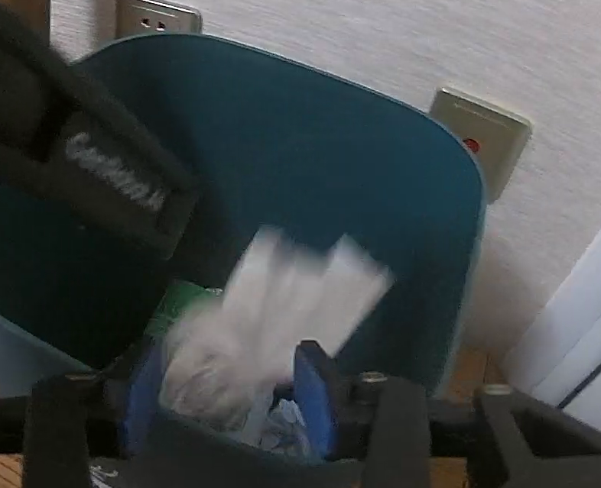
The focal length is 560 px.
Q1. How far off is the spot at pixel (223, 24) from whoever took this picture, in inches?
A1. 16.7 inches

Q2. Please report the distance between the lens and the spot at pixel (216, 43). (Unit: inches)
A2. 11.5 inches

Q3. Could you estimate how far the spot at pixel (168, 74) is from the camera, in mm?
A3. 309 millimeters

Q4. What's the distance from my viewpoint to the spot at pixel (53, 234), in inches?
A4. 11.3 inches

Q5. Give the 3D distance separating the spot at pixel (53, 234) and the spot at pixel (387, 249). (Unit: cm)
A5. 18.9 centimeters

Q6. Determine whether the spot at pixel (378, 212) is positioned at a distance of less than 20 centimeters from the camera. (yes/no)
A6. No

